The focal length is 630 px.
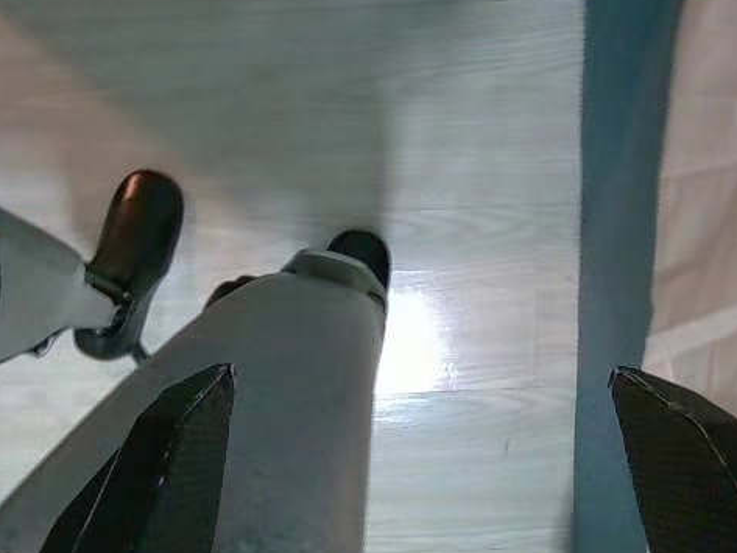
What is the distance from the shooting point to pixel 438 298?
0.603 metres

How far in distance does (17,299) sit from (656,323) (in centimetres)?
37.9

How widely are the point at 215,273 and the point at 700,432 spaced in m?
0.556

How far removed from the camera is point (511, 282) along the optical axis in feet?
1.967

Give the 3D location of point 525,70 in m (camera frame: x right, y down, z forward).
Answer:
(0.142, -0.185, 0.575)

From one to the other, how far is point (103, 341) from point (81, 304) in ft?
0.318

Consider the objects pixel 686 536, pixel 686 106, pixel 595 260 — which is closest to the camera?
pixel 686 536

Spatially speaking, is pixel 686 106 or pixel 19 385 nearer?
pixel 686 106

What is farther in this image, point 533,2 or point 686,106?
point 533,2

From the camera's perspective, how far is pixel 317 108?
587mm

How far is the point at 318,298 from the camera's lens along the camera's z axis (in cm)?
26.1

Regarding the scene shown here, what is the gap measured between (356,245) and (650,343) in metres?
0.277

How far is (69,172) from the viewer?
605 millimetres

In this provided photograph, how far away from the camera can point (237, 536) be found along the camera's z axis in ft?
0.366

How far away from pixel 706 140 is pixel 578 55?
0.253m

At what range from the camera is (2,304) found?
340mm

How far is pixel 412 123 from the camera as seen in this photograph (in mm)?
583

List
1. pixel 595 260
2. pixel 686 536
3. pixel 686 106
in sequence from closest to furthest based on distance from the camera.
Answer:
pixel 686 536
pixel 686 106
pixel 595 260

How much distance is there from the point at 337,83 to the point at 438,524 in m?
0.450

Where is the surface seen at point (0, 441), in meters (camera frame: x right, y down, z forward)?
(-0.373, 0.168, 0.633)

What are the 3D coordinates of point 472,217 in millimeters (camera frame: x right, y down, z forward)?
(98, -55, 590)

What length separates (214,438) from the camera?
3.91 inches

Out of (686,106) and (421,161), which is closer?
(686,106)
